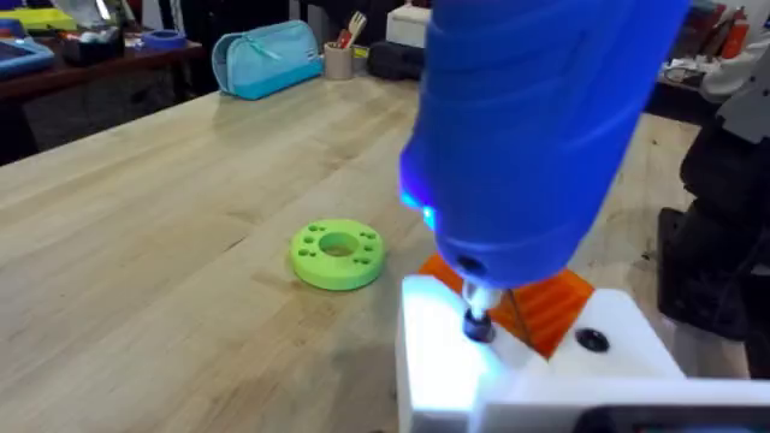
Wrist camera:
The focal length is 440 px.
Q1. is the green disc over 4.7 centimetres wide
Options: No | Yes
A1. Yes

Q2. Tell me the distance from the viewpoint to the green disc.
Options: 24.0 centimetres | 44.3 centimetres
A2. 44.3 centimetres

